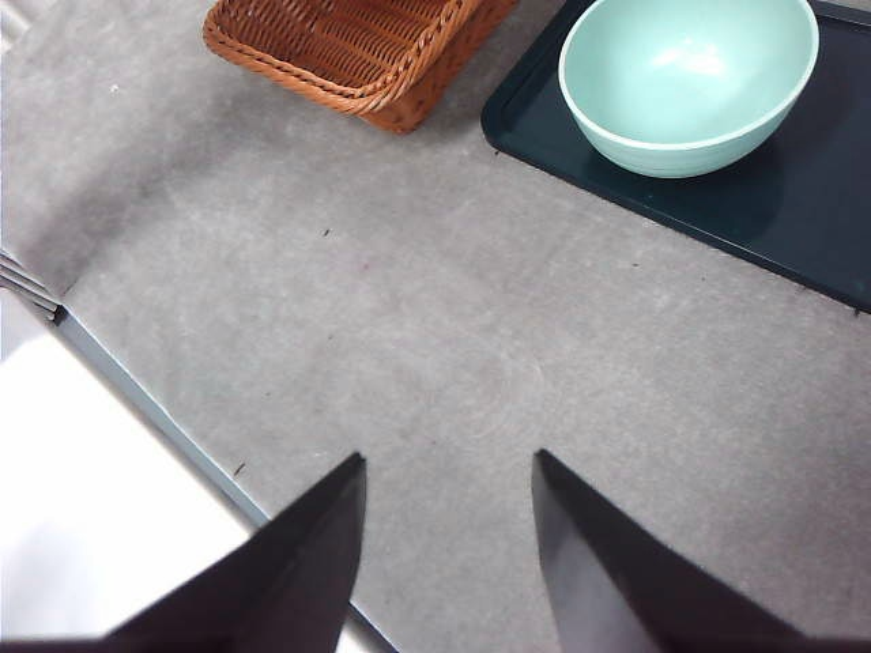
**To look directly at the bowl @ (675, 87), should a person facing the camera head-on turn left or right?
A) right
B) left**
B) left

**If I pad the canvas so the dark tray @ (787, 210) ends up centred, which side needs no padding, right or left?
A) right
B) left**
B) left

